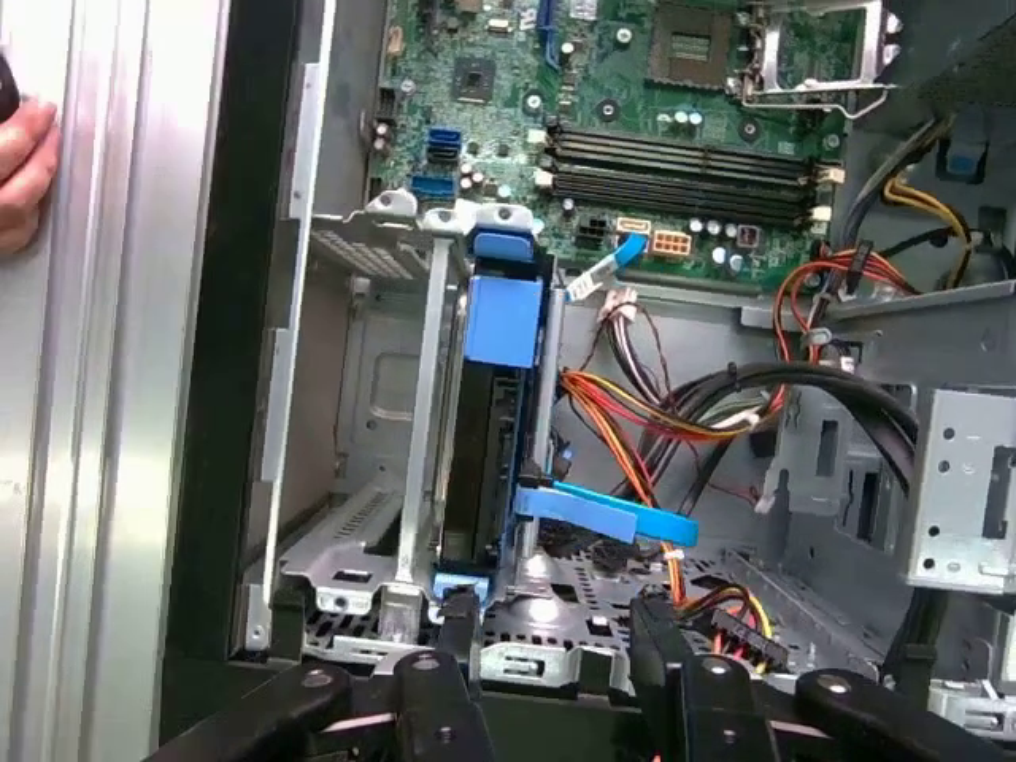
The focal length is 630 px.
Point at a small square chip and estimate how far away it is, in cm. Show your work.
Pixel: (473, 72)
Edges: (473, 57), (473, 102)
Apparent span = 102 - 57 = 45 px
Physical span ~ 2.3 cm
Distance = focal length * physical span / apparent span = 630 * 2.3 / 45 = 32.2 cm
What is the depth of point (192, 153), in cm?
34.9
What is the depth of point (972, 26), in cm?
25.6
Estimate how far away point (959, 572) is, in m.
0.192
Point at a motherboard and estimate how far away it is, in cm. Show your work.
Pixel: (597, 115)
Edges: (377, 112), (840, 154)
Apparent span = sqrt((840 - 377)**2 + (154 - 112)**2) = 465 px
Physical span ~ 24.6 cm
Distance = focal length * physical span / apparent span = 630 * 24.6 / 465 = 33.3 cm
